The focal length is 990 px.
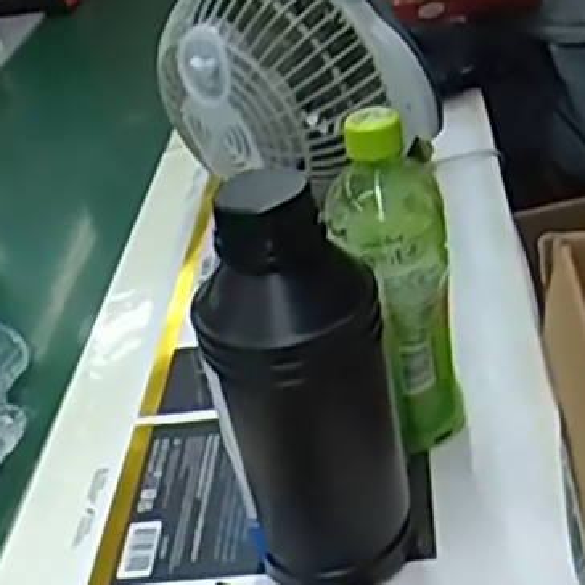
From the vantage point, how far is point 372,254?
0.53 meters

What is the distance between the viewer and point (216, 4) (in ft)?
2.58

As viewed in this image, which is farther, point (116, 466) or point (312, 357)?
point (116, 466)

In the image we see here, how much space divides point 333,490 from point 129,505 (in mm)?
169

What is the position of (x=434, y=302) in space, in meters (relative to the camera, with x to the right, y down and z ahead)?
(0.081, 0.006, 0.562)

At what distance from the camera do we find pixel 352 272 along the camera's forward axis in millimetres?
455

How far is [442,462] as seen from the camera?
1.945 feet

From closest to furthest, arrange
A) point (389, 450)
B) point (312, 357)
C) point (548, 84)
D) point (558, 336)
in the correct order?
point (312, 357), point (389, 450), point (558, 336), point (548, 84)

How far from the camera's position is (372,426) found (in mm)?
490

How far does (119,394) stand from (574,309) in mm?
328

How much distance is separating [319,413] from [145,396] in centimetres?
24.7

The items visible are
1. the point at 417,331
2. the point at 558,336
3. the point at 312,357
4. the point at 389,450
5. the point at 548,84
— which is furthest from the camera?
the point at 548,84

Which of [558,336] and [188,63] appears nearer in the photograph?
[558,336]

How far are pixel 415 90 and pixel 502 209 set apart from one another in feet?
0.44

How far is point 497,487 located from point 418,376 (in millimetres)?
81

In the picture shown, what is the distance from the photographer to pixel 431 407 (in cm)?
59.5

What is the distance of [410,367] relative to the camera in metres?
0.57

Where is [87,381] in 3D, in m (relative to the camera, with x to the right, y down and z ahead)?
(-0.156, 0.069, 0.774)

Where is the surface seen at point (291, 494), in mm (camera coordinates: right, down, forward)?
(0, 100, 490)

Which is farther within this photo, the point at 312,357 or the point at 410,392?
the point at 410,392

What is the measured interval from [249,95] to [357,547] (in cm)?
39.0

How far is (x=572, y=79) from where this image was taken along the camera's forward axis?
1.31 m

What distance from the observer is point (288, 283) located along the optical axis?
1.465ft
